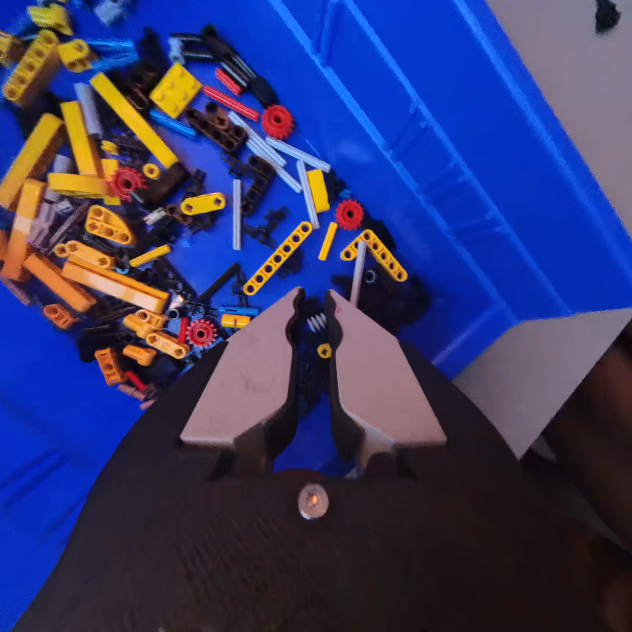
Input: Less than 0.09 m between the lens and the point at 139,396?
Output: No
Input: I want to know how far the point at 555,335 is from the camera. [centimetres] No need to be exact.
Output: Approximately 19 cm
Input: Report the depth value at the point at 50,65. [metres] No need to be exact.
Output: Approximately 0.14 m
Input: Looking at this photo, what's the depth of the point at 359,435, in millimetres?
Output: Approximately 69 mm
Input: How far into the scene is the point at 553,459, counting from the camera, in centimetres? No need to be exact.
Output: Approximately 28 cm
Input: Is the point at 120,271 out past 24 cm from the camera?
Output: No
